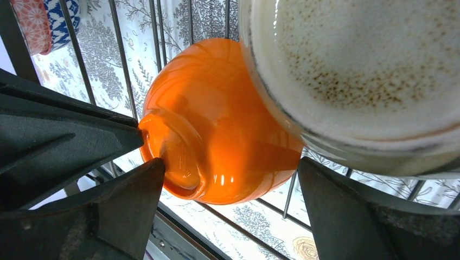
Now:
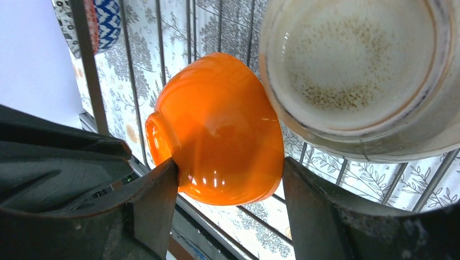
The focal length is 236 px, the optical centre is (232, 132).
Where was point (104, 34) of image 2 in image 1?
[57, 24]
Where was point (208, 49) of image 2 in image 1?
[185, 34]
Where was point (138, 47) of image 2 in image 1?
[104, 39]
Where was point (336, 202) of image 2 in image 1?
on the gripper
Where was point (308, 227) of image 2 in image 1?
on the gripper
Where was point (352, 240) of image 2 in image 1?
on the gripper
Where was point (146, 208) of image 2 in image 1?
on the gripper
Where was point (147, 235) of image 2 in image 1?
on the gripper
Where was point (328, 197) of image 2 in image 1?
on the gripper
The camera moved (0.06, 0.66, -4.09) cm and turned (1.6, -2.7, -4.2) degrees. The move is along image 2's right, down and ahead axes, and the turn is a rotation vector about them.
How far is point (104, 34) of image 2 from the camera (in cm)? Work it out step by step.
In image 1: (57, 24)
Lens distortion: small
With the camera's turn undone = (57, 24) rotated by (-1.6, 2.7, 4.2) degrees = (83, 24)
Parallax in x = 83 - 104 = -21 px
Pixels from centre = 83 - 232 = -149 px
Depth = (focal length * move right - pixels from centre * move ahead) / parallax = (236 * 0.06 - (-149) * (-4.09)) / (-21) = (14.16 - 609.41) / (-21) = -595.25 / (-21) = 28.3 cm
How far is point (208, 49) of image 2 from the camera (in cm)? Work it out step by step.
In image 1: (185, 34)
Lens distortion: small
With the camera's turn undone = (185, 34) rotated by (-1.6, 2.7, 4.2) degrees = (204, 40)
Parallax in y = 40 - 49 = -9 px, too small to triangulate
Depth by eye ~ 24.1 cm
